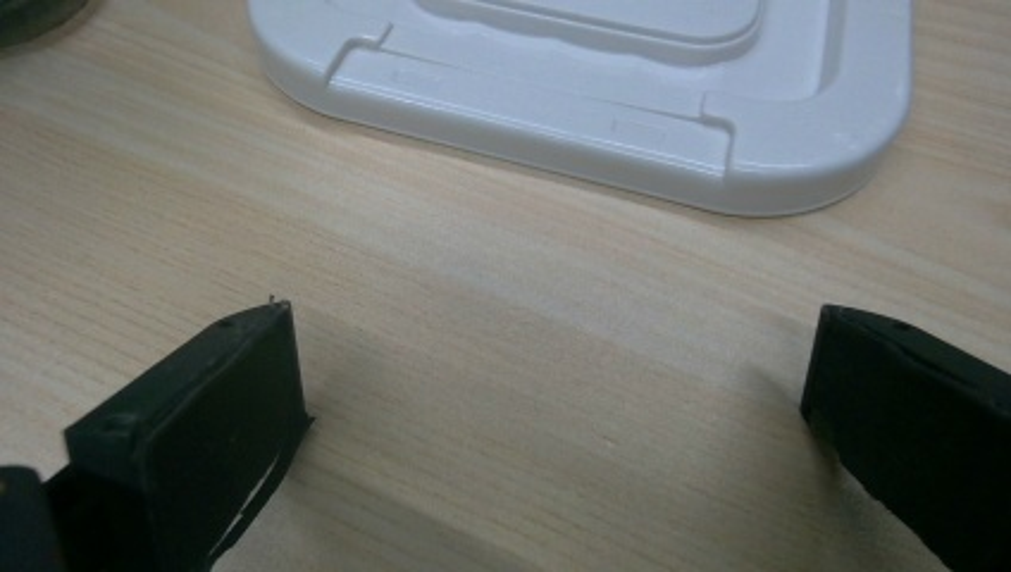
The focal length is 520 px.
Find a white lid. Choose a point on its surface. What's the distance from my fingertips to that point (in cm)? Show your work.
Where the fingertips would meet: at (545, 315), depth ≈ 11.2 cm
White lid: at (721, 106), depth ≈ 11.5 cm
Forward = object depth − fingertip depth = 11.5 − 11.2 = 0.3 cm
Right of the fingertips ≈ 3.9 cm
Down from the fingertips ≈ -4.7 cm
Straight-line distance = √(forward² + right² + down²) = √(0.3² + 3.9² + (-4.7)²) = 6.1 cm
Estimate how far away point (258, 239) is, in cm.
11.5
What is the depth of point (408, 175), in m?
0.122
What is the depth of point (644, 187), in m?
0.116
